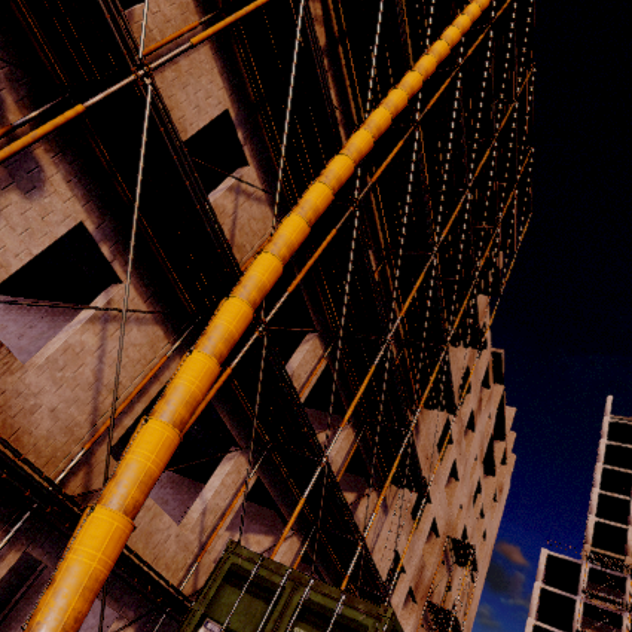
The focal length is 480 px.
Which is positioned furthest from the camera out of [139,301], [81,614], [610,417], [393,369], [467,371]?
[610,417]

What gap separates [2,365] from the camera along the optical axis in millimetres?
6080

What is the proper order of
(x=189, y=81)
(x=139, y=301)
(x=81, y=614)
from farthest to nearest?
(x=189, y=81), (x=139, y=301), (x=81, y=614)

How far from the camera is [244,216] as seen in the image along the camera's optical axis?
10.2m

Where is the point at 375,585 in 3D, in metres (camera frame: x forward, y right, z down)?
(14.92, 1.93, 8.84)

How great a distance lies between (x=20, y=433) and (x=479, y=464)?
3405 cm

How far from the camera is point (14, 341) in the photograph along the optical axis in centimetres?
1010

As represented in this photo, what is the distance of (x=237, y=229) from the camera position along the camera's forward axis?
9986 millimetres

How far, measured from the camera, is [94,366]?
727cm

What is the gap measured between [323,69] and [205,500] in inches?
346

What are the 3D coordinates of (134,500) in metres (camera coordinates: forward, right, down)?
(4.18, -1.69, 1.73)

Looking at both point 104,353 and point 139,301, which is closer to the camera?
point 104,353

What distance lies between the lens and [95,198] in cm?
717

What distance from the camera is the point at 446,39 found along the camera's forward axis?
12713 mm

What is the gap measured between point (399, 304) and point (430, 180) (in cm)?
480

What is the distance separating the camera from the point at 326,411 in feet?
54.6

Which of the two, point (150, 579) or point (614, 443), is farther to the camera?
point (614, 443)

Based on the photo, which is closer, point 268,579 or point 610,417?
point 268,579

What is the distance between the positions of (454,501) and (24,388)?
92.9 ft

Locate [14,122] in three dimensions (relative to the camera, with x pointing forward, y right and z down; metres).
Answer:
(5.93, -3.76, -2.37)

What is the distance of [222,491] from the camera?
10.2 meters

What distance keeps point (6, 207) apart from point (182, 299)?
3.30 meters

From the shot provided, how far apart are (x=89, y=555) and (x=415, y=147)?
40.1 ft
